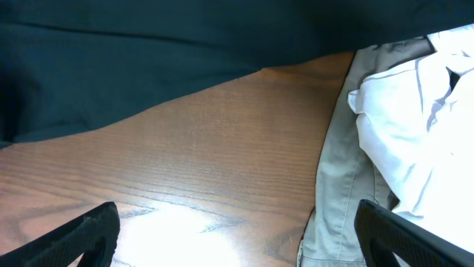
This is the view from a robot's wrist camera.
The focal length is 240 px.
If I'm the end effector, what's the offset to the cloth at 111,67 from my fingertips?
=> Shift 16.8 centimeters to the left, 1.8 centimeters up and 25.6 centimeters forward.
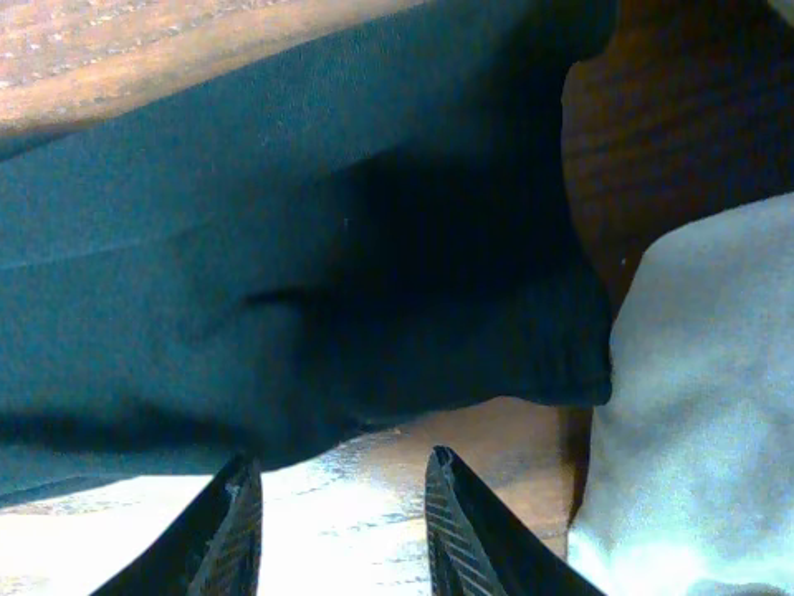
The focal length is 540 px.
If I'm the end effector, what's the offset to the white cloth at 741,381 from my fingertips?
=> Shift 6.5 centimeters to the right, 2.3 centimeters up and 0.1 centimeters forward.
